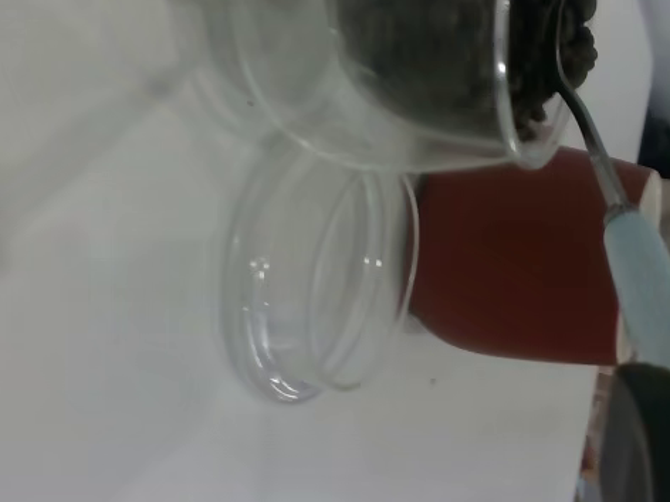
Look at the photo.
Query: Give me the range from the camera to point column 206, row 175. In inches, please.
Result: 9 in
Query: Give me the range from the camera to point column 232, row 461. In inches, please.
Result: 10 in
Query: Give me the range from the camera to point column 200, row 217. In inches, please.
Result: 9 in
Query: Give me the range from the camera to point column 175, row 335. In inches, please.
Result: 9 in
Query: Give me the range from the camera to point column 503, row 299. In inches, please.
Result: 13 in
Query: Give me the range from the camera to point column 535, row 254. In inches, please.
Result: 12 in
